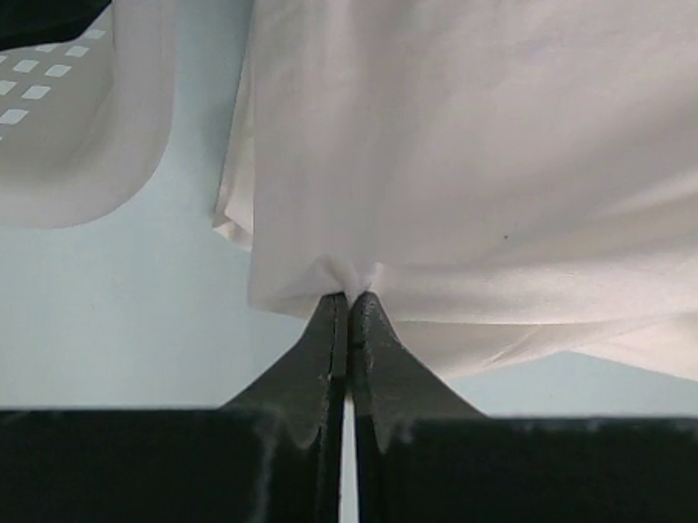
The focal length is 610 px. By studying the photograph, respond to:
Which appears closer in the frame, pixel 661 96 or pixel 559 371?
pixel 661 96

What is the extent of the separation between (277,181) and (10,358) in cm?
20.1

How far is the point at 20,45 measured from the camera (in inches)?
7.30

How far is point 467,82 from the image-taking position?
215 millimetres

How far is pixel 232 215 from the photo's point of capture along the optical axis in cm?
25.6

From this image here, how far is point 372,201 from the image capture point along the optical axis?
223mm

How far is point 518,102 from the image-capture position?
217 mm

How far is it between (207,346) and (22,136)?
0.166 meters

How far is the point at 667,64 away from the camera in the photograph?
209 millimetres

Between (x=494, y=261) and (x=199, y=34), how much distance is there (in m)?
0.141

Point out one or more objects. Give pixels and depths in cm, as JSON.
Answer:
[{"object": "tub", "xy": [90, 167], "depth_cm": 14.4}]

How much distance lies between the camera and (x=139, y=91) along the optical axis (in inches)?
5.29

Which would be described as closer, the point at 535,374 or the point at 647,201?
the point at 647,201

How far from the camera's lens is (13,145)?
15.8 cm

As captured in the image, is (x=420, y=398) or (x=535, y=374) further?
(x=535, y=374)

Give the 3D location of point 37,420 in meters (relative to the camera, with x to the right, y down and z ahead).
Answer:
(-0.018, 0.009, 0.036)

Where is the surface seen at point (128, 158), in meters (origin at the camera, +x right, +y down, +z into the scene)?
(-0.052, -0.025, 0.142)

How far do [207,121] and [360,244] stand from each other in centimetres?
8.5
